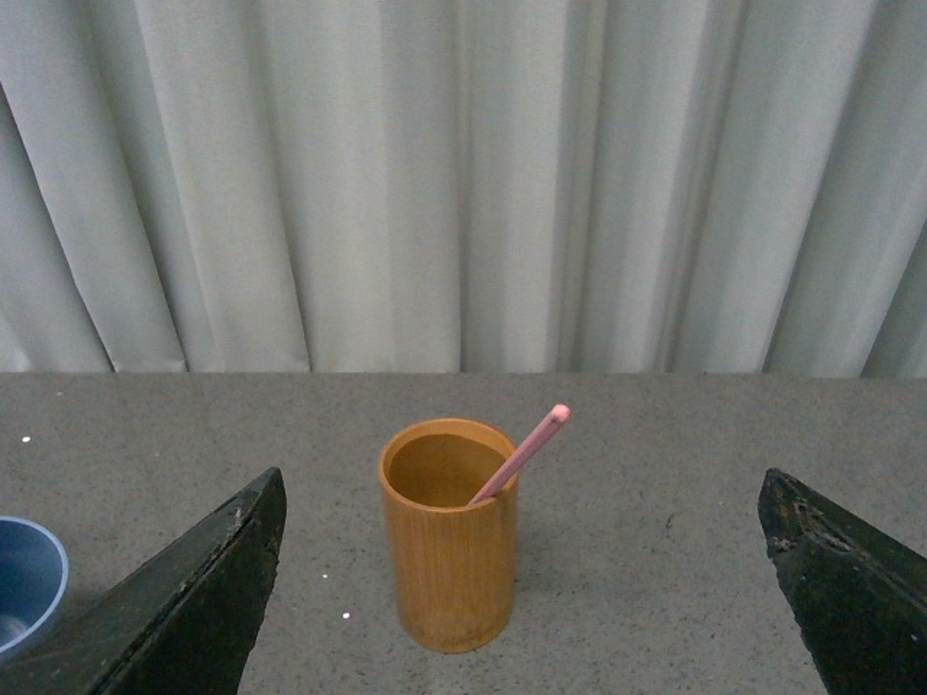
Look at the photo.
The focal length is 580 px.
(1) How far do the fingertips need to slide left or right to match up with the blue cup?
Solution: left: 277 mm
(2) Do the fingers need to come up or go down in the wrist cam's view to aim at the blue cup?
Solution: down
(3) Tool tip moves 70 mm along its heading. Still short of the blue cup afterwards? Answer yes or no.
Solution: yes
